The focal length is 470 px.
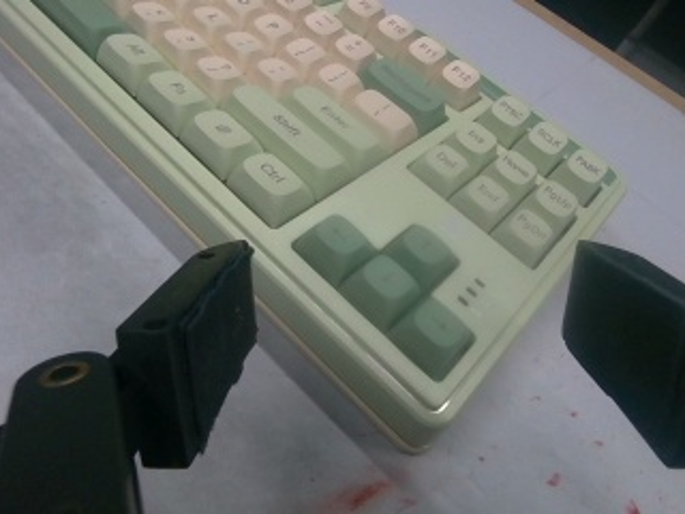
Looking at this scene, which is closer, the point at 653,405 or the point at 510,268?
the point at 653,405

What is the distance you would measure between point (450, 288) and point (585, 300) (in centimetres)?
5.6

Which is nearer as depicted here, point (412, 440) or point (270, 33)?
point (412, 440)

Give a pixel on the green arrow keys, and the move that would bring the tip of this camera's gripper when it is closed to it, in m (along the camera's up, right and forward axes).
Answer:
(386, 281), offset (0.000, -0.004, 0.019)

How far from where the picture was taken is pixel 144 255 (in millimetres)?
150

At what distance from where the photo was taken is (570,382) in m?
0.162

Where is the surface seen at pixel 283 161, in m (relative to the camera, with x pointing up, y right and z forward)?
(0.031, -0.019, 0.155)

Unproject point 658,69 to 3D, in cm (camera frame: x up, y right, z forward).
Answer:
(55.4, 93.2, 130.4)

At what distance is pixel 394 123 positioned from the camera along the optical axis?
172mm

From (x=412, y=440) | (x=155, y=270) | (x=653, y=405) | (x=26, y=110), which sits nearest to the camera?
(x=653, y=405)

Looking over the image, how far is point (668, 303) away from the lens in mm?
70

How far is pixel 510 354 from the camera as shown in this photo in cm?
16.3

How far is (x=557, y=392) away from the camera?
15.8 centimetres

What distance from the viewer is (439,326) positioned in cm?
12.6

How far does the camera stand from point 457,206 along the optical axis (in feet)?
0.533

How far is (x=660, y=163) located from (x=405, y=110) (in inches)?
7.93

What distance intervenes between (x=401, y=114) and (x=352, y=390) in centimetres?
10.4

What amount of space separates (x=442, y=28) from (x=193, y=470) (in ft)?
0.984
